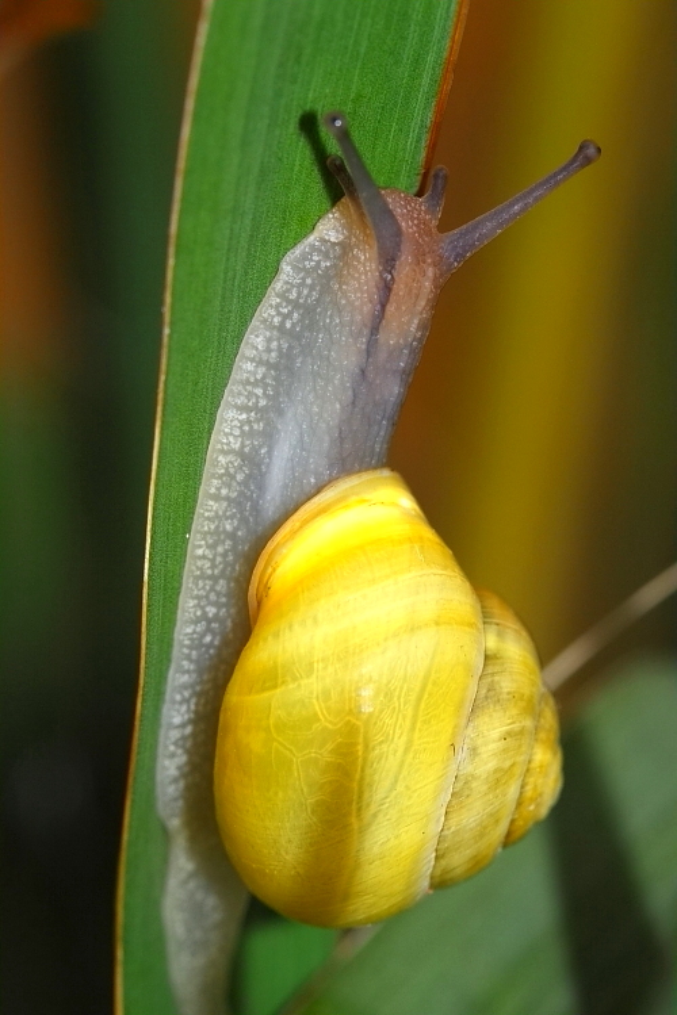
- The spiral shell @ column 374, row 716 is how far from the camera? (in mm) Roughly is fine. Just the number.
= 53
- How wide do my fingers need to spread to hold the spiral shell @ column 374, row 716? (in mm) Roughly is fine. Just the number.
= 20
